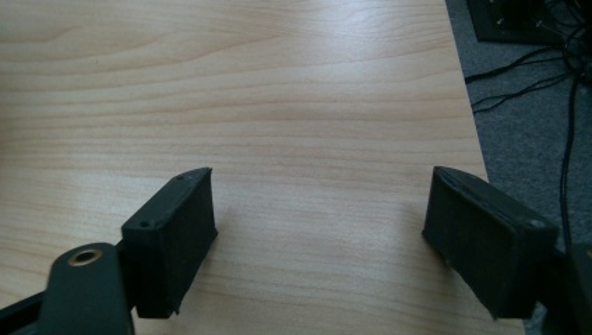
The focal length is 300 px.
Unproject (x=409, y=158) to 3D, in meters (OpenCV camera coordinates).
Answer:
(0.045, -0.003, 0.120)

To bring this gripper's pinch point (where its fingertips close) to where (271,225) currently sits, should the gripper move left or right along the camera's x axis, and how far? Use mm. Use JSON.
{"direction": "left", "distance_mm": 17}

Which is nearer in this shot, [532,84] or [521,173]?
[521,173]

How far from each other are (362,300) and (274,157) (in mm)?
61

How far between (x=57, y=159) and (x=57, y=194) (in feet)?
0.054

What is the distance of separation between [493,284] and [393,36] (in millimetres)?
129

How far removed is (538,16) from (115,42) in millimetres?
1797

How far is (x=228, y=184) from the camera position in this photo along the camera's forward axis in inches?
4.55

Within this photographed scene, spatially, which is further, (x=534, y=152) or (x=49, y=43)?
(x=534, y=152)

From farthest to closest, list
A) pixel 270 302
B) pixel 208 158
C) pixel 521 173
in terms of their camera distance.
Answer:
pixel 521 173 > pixel 208 158 > pixel 270 302

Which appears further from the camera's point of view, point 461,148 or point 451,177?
point 461,148

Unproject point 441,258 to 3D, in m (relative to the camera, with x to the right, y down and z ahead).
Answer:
(0.049, 0.031, 0.101)

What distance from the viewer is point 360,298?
9.5 centimetres

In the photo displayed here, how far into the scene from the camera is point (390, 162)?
4.69 inches

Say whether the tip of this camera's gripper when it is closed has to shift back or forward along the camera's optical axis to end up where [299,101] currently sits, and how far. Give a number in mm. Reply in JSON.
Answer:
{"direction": "forward", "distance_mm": 23}

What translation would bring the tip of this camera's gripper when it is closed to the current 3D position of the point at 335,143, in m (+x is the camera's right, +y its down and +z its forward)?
(0.008, -0.016, 0.012)

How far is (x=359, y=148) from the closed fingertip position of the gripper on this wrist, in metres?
0.024

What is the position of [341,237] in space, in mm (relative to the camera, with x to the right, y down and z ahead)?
(16, 24, 105)

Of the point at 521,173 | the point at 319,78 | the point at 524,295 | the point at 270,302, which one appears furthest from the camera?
the point at 521,173

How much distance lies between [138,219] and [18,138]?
10.8cm

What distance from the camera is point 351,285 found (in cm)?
9.7

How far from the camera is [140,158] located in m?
0.122

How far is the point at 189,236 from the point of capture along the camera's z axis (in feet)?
0.241

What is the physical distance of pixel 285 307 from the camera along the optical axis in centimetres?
9.5

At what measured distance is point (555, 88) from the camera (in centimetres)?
117.4

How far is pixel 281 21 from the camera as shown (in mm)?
162

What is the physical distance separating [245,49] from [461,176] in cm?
11.7
